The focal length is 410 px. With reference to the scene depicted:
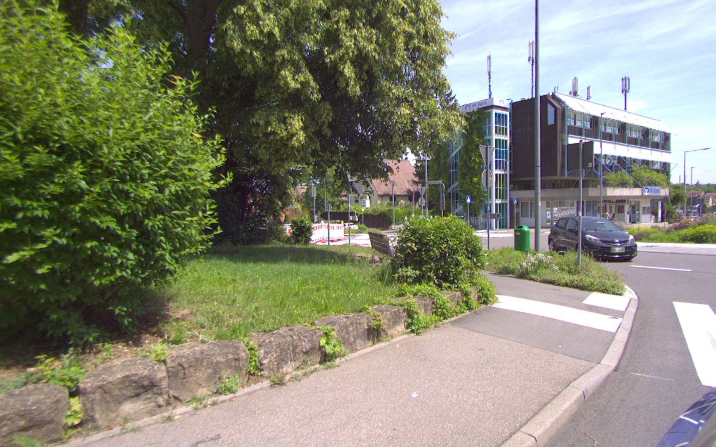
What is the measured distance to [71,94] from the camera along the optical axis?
10.5 ft

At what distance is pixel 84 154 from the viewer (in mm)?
3043

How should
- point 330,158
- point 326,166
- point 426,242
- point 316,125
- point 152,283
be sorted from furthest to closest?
1. point 326,166
2. point 330,158
3. point 316,125
4. point 426,242
5. point 152,283

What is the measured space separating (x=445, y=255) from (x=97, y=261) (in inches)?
176

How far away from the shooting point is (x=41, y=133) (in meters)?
2.94

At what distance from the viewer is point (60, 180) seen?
2.90 metres

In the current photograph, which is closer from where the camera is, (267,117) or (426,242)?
(426,242)

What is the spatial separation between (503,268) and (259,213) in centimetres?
1082

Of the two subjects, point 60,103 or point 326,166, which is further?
point 326,166

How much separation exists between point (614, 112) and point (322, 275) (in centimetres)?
5258

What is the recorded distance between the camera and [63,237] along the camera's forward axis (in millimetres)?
2937

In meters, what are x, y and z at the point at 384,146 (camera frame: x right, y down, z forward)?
(0.56, -1.58, 8.73)

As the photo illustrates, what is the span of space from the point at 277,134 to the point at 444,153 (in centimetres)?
4327

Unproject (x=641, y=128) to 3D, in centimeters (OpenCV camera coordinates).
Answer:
(3626, -1169, 5163)

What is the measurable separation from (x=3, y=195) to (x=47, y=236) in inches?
14.0

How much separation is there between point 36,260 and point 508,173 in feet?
144

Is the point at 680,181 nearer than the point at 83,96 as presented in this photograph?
No

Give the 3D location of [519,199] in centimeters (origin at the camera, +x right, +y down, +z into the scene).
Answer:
(1811, -257, 4577)

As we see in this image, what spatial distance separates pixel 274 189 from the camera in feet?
49.6

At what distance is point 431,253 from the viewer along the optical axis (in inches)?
243

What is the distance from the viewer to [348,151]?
907 cm

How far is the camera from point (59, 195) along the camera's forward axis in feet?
9.79

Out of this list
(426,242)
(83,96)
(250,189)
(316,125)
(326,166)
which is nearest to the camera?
(83,96)
